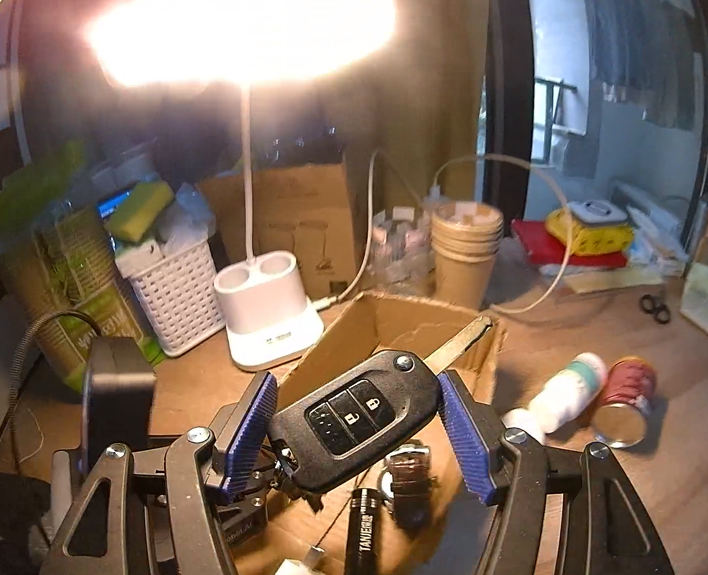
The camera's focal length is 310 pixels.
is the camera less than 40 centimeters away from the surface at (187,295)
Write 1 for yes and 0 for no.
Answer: 1
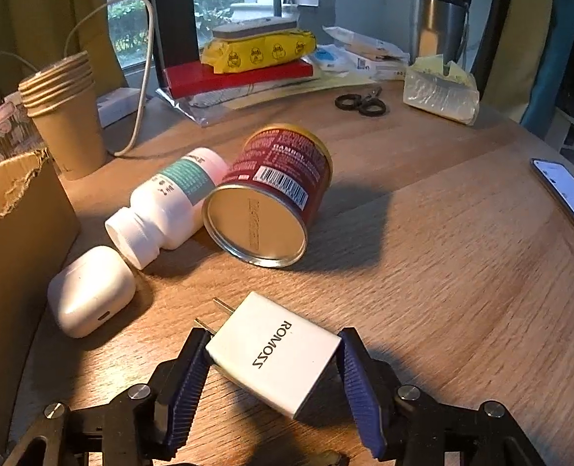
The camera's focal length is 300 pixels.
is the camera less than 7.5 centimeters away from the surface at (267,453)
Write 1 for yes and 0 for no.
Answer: 0
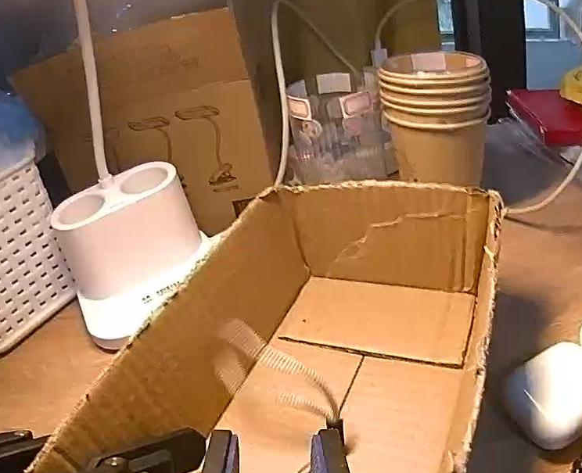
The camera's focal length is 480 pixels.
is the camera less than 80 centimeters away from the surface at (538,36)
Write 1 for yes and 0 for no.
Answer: 0
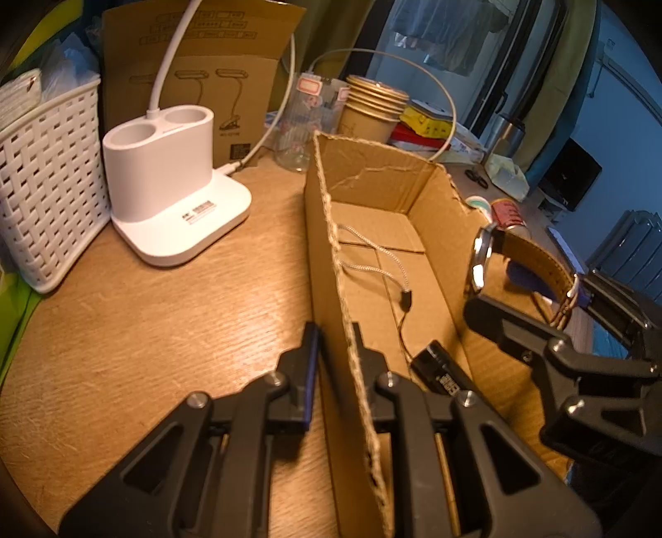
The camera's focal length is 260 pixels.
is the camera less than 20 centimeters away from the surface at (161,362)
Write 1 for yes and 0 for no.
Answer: 1
